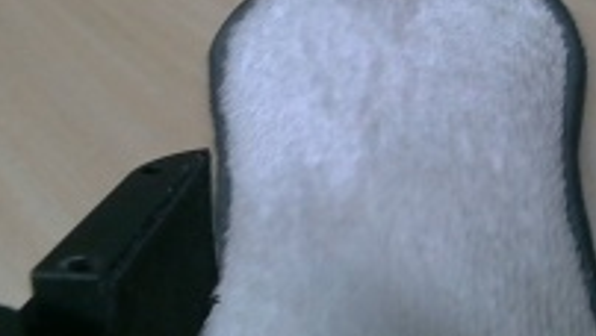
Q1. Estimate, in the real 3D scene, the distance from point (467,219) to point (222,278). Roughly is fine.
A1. 56 millimeters

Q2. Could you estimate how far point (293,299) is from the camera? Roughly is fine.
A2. 138 millimeters

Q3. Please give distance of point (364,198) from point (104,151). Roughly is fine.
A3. 83 millimeters

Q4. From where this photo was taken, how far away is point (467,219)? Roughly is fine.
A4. 137 millimeters

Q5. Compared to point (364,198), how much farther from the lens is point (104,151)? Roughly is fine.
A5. 45 millimeters

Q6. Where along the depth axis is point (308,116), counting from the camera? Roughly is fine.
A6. 156 millimeters

